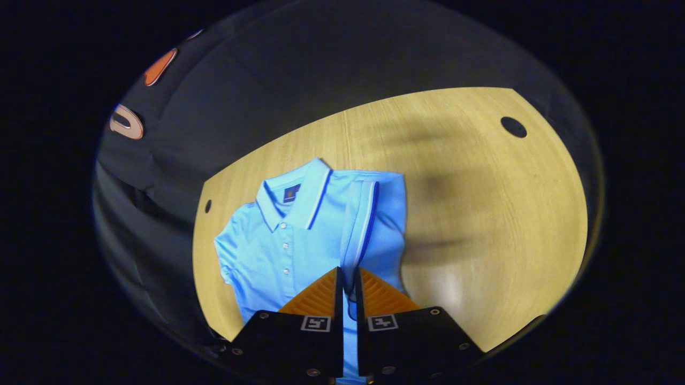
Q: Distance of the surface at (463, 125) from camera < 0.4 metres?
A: yep
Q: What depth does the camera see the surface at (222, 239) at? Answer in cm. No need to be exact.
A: From where the picture was taken, the surface at (222, 239) is about 33 centimetres away.
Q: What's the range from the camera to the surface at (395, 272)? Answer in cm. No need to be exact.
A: The z-distance from the camera to the surface at (395, 272) is 17 centimetres.
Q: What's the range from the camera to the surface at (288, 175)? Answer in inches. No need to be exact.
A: From the lens, the surface at (288, 175) is about 12 inches away.
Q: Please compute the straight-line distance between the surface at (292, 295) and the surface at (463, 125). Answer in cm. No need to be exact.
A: Straight-line distance, the surface at (292, 295) to the surface at (463, 125): 40 centimetres.
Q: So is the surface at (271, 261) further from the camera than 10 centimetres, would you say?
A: yep
